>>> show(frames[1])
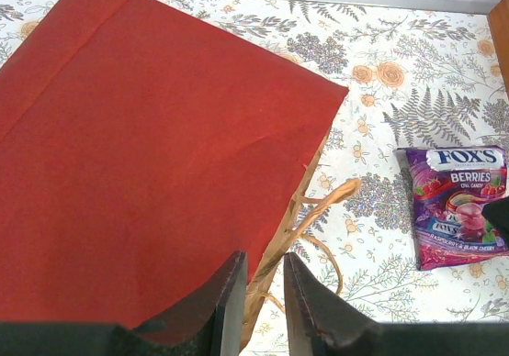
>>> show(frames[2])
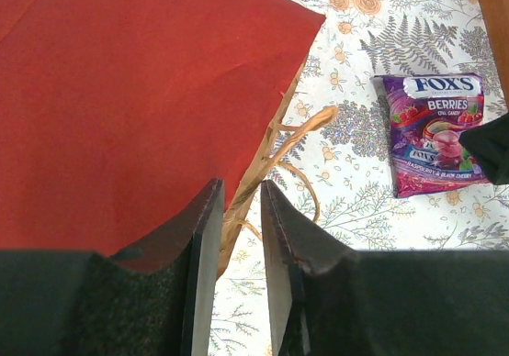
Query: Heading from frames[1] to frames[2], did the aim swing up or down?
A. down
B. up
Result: A. down
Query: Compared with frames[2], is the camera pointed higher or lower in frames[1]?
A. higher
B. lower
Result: A. higher
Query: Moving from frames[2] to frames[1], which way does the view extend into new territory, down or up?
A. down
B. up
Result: B. up
